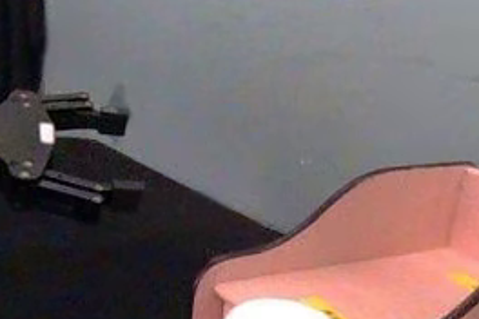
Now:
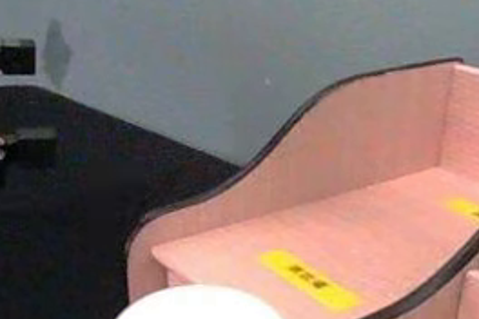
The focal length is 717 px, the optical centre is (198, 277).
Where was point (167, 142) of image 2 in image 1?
[210, 201]
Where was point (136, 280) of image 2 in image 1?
[201, 308]
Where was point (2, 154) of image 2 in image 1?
[101, 199]
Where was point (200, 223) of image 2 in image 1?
[254, 270]
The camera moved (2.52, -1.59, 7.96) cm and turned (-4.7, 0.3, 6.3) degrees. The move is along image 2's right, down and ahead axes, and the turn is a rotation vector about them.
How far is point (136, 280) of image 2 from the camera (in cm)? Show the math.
In image 1: (201, 308)
Lens distortion: small
Corrected for the turn = (201, 308) rotated by (4.7, -0.3, -6.3) degrees = (197, 249)
Shift in x = 197 - 136 = 61 px
Pixels from centre = 197 - 198 = -1 px
Depth = (focal length · move right - pixels from centre · move ahead) / shift = (717 · 2.52 - (-1) · 7.96) / 61 = (1806.84 - (-7.96)) / 61 = 1814.8 / 61 = 29.8 cm
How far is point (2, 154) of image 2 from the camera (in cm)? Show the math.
In image 1: (101, 199)
Lens distortion: small
Corrected for the turn = (101, 199) rotated by (4.7, -0.3, -6.3) degrees = (85, 150)
Shift in x = 85 - 2 = 83 px
Pixels from centre = 85 - 198 = -113 px
Depth = (focal length · move right - pixels from centre · move ahead) / shift = (717 · 2.52 - (-113) · 7.96) / 83 = (1806.84 - (-899.48)) / 83 = 2706.32 / 83 = 32.6 cm
